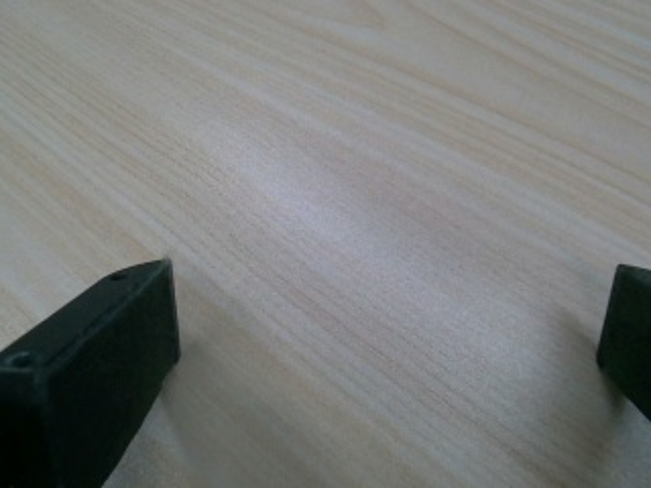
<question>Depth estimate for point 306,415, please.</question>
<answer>9.3 centimeters</answer>
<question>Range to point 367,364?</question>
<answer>9.7 centimeters</answer>
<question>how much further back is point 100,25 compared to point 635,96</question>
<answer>2.2 centimeters</answer>
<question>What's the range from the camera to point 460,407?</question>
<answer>9.2 centimeters</answer>
